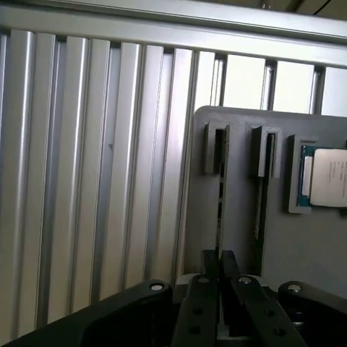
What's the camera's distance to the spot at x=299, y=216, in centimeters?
The depth is 21.1cm.
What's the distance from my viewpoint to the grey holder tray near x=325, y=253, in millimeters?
Close to 212mm.
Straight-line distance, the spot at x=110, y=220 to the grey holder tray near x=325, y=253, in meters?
I get 0.169m.
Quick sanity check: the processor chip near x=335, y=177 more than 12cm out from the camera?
yes
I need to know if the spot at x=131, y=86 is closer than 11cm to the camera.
no
